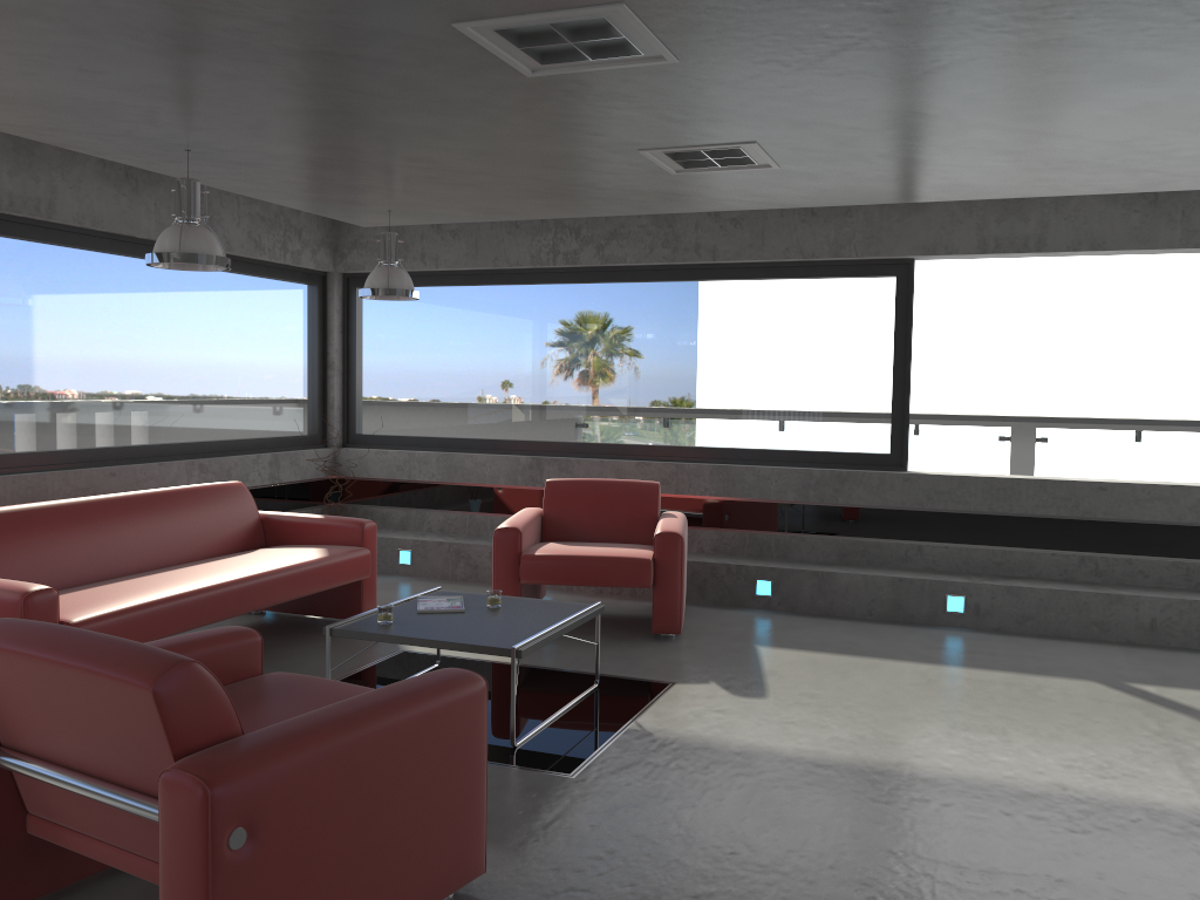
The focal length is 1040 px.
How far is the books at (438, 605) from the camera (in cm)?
521.8
